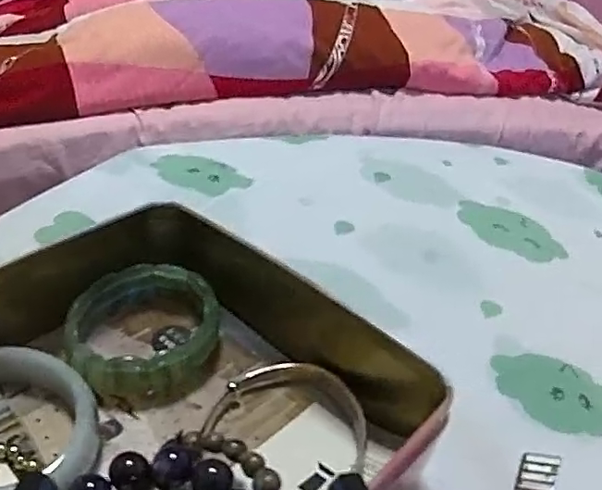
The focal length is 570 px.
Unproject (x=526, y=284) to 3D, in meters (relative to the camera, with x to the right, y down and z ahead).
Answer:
(0.121, 0.017, 0.285)

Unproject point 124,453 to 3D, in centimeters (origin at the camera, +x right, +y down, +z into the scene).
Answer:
(-5.4, 6.5, 16.2)

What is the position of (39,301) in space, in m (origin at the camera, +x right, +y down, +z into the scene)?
(-0.103, 0.021, 0.207)

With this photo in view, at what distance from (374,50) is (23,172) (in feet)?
1.96

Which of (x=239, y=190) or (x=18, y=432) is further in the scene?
(x=239, y=190)

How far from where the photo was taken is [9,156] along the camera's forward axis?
0.72 meters

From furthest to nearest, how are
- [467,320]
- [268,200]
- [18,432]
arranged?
[268,200] → [467,320] → [18,432]

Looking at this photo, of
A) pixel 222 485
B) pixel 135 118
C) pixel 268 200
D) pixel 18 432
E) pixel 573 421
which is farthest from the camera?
pixel 135 118

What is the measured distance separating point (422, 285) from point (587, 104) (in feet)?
3.52

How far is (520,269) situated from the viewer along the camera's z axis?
0.30 meters

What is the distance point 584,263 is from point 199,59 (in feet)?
2.21

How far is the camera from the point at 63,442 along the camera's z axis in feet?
0.58

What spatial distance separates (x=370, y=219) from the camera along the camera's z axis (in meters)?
0.32

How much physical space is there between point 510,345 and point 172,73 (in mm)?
700

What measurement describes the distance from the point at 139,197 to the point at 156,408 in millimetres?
144

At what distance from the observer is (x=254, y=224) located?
30.3 cm

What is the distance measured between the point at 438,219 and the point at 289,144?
0.385 ft

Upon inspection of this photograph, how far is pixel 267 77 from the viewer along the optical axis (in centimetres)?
86.7

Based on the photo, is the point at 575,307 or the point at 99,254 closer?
the point at 99,254

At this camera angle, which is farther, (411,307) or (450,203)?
(450,203)

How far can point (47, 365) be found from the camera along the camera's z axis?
187 millimetres

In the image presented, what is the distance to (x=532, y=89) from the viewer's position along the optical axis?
3.488ft

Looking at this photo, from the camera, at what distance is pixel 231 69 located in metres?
0.84
